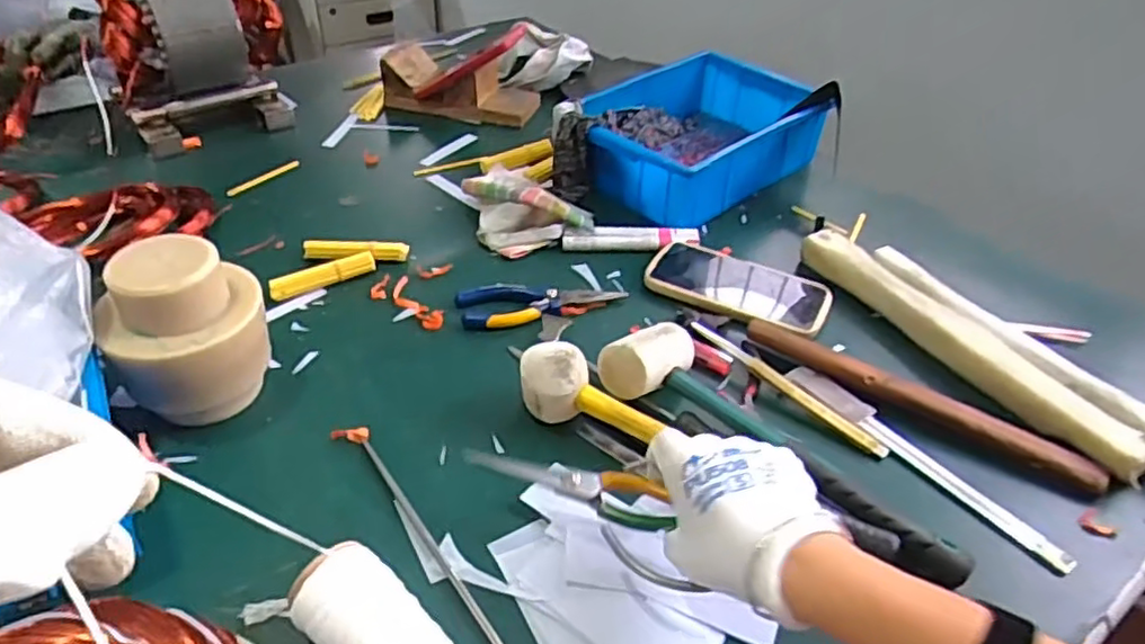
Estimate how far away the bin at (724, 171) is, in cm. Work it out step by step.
Edge pixels: (592, 181), (811, 88)
Actual size ≈ 28.1 cm
Apparent size = √((811 - 592)² + (181 - 88)²) = 238 px
Focal length ≈ 740 px
Depth = focal length · actual size / apparent size = 740 · 28.1 / 238 = 87.4 cm
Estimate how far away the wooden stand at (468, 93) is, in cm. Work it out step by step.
Edge pixels: (380, 71), (539, 102)
Actual size ≈ 22.2 cm
Apparent size = √((539 - 380)² + (102 - 71)²) = 162 px
Depth = focal length · actual size / apparent size = 740 · 22.2 / 162 = 101.4 cm
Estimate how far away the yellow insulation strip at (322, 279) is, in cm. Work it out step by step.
Edge pixels: (268, 293), (374, 258)
Actual size ≈ 10.6 cm
Apparent size = √((374 - 268)² + (293 - 258)²) = 112 px
Depth = focal length · actual size / apparent size = 740 · 10.6 / 112 = 70.0 cm
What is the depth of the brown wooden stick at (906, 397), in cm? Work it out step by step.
Edge pixels: (748, 325), (1108, 484)
Actual size ≈ 31.7 cm
Apparent size = √((1108 - 748)² + (484 - 325)²) = 394 px
Depth = focal length · actual size / apparent size = 740 · 31.7 / 394 = 59.5 cm
